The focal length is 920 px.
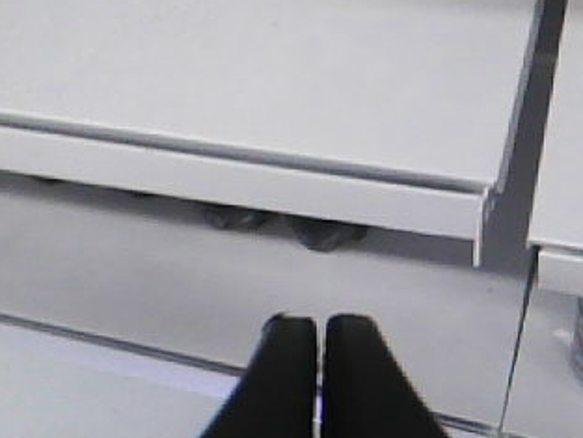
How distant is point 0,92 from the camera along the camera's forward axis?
49.5cm

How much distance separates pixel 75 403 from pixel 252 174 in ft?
1.38

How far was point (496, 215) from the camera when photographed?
1.371 ft

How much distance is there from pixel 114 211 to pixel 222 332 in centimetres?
17.0

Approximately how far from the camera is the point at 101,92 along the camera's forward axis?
480 mm

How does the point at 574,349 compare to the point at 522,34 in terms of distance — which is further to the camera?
the point at 574,349

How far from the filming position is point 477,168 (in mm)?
404

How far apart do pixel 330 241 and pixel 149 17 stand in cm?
29.7

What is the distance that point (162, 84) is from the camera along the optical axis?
1.554 feet

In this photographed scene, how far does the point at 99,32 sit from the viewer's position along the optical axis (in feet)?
1.66

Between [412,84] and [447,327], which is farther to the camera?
[447,327]

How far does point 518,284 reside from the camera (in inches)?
28.12

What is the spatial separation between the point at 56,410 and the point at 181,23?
41.3 centimetres

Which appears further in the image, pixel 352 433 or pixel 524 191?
pixel 524 191

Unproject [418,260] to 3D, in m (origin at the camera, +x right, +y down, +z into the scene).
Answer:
(0.104, 0.033, 0.746)

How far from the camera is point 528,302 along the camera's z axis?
27.85 inches

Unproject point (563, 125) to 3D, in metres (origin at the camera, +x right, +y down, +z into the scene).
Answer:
(0.123, -0.042, 0.407)

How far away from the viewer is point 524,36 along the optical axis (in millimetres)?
446

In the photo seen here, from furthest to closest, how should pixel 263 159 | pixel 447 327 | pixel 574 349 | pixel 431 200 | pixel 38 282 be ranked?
pixel 38 282, pixel 447 327, pixel 574 349, pixel 263 159, pixel 431 200

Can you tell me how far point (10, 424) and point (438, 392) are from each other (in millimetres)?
359

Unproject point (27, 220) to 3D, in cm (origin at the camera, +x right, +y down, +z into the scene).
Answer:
(-24.1, 0.1, 85.3)

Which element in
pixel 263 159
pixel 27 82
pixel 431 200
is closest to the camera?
pixel 431 200

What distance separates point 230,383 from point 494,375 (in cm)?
20.3
